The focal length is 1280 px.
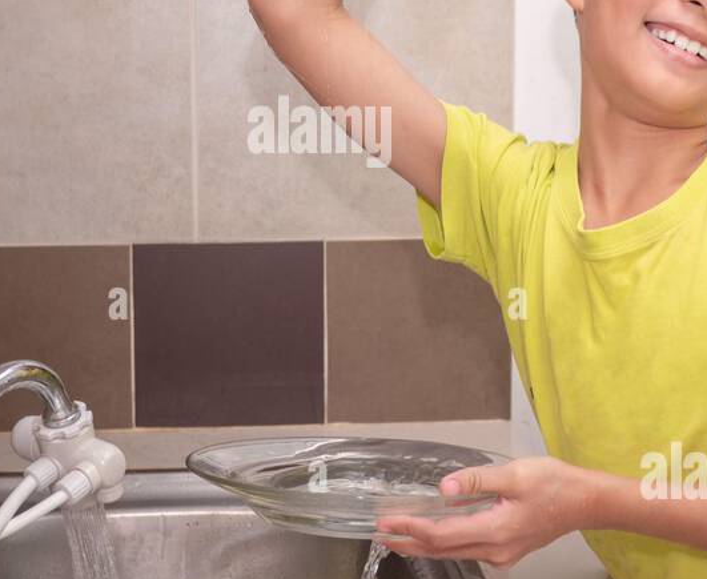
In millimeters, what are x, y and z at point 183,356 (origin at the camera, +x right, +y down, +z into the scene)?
(-182, 70, 1363)

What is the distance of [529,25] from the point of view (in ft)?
4.33

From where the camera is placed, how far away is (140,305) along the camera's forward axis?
1349mm

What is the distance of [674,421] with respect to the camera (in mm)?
921

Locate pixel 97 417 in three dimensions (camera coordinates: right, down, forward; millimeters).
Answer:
(-270, 134, 1353)

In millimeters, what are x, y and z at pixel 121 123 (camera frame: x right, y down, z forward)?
(-241, -173, 1314)

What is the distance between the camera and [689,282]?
0.90 meters

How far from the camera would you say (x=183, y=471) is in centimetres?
131

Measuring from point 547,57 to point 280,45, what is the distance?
16.6 inches

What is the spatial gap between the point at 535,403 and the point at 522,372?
1.1 inches

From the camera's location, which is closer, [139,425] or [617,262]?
[617,262]

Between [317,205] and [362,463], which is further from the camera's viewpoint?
[317,205]

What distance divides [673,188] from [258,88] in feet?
1.72

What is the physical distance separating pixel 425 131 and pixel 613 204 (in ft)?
0.54

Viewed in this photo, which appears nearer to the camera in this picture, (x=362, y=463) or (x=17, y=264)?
(x=362, y=463)

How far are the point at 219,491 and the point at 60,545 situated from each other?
164 millimetres

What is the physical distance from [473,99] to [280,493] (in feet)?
1.94

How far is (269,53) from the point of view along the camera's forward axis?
4.26 feet

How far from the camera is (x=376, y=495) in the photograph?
89 centimetres

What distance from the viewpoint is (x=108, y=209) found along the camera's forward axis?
1.33m

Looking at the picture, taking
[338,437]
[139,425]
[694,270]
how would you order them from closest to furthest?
[694,270], [338,437], [139,425]

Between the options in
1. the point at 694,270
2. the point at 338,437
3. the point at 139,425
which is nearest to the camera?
the point at 694,270

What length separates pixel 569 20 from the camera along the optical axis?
1326mm
